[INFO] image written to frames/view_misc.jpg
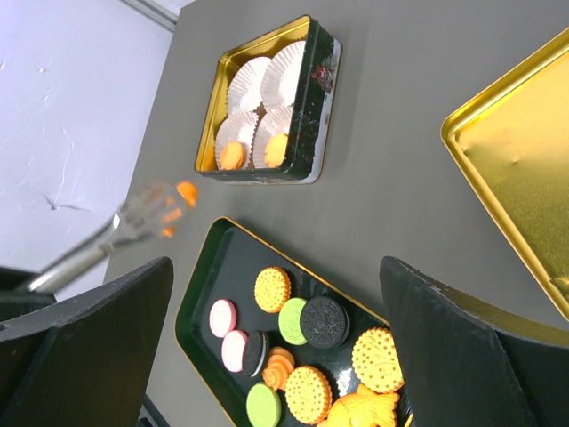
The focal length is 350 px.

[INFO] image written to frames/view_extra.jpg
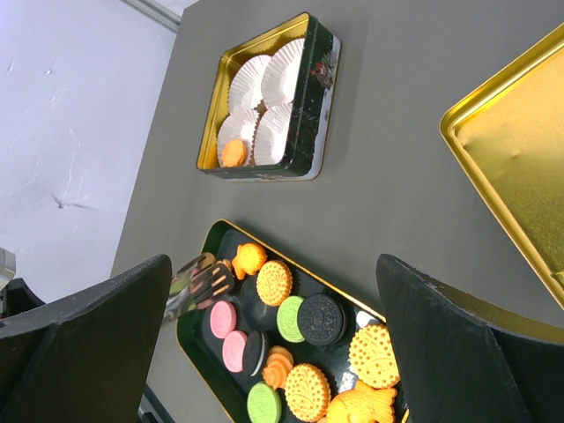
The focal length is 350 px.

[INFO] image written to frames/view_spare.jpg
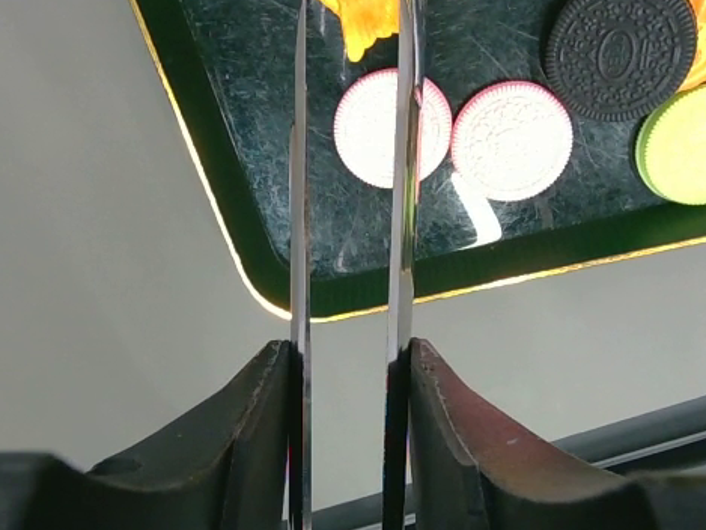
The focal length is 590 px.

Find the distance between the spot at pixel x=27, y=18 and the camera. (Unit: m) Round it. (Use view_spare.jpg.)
roughly 0.23 m

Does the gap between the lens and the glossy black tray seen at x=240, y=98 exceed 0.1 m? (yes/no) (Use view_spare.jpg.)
yes

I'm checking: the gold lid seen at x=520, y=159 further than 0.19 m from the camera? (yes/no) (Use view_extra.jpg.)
yes

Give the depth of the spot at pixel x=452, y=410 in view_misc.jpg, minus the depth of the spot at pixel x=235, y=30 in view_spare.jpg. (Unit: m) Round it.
-0.14 m

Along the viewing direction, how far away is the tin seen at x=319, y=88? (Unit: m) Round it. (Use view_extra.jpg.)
roughly 0.36 m

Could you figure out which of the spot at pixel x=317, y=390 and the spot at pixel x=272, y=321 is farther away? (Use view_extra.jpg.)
the spot at pixel x=272, y=321

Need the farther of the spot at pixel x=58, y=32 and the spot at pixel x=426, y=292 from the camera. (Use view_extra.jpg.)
the spot at pixel x=58, y=32

